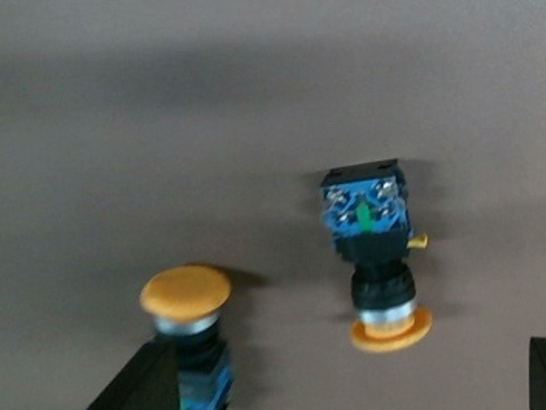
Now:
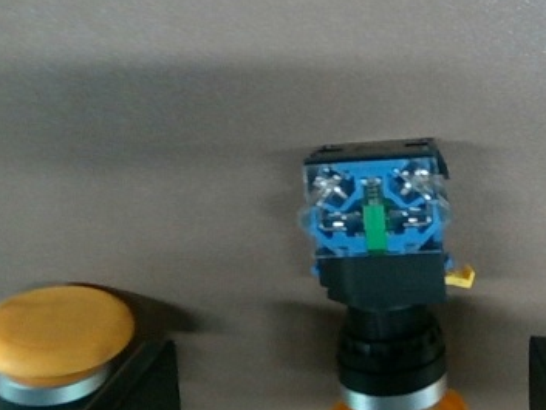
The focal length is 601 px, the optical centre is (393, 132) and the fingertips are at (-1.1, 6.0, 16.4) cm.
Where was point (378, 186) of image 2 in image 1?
[363, 195]
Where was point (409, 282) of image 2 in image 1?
[386, 247]
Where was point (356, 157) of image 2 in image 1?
[350, 179]
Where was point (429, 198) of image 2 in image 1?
[392, 199]
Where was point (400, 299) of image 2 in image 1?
[383, 257]
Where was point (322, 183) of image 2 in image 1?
[331, 196]
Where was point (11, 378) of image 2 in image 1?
[164, 319]
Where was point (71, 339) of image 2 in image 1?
[195, 296]
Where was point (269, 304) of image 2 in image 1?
[307, 265]
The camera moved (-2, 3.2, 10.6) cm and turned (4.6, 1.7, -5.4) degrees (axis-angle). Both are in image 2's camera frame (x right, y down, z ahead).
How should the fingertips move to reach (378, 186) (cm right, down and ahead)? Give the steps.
In image 1: (363, 195)
Lens distortion: small
Corrected for the turn = (363, 195) rotated by (-4.6, -1.7, 5.4) degrees = (336, 240)
Shift in y = 240 - 186 = 54 px
Pixels from centre = 240 - 132 = 108 px
Depth = (focal length × move down - pixels from centre × move ahead) / shift = (601 × 3.2 - 108 × 10.6) / 54 = (1923.2 - 1144.8) / 54 = 778.4 / 54 = 14.4 cm
Right of the camera = (x - centre x) × depth / focal length = (378 - 393) × 14.4 / 601 = -0.4 cm
Down from the camera = (y - centre y) × depth / focal length = (186 - 132) × 14.4 / 601 = 1.3 cm
Offset = (right, down, depth) - fingertips = (-0.4, 1.3, 14.4) - (-1.1, 6.0, 16.4) = (0.7, -4.7, -2.0) cm
Would closing now pinch that exact spot? no
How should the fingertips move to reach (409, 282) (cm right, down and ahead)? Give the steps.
In image 1: (386, 247)
Lens distortion: small
Corrected for the turn = (386, 247) rotated by (-4.6, -1.7, 5.4) degrees = (355, 296)
Shift in x = 355 - 409 = -54 px
Pixels from centre = 355 - 393 = -38 px
Depth = (focal length × move right - pixels from centre × move ahead) / shift = (601 × (-2) - (-38) × 10.6) / (-54) = (-1202 - (-402.8)) / (-54) = -799.2 / (-54) = 14.8 cm
Right of the camera = (x - centre x) × depth / focal length = (409 - 393) × 14.8 / 601 = 0.4 cm
Down from the camera = (y - centre y) × depth / focal length = (282 - 132) × 14.8 / 601 = 3.7 cm
Offset = (right, down, depth) - fingertips = (0.4, 3.7, 14.8) - (-1.1, 6.0, 16.4) = (1.5, -2.3, -1.6) cm
Would closing now pinch that exact spot? no
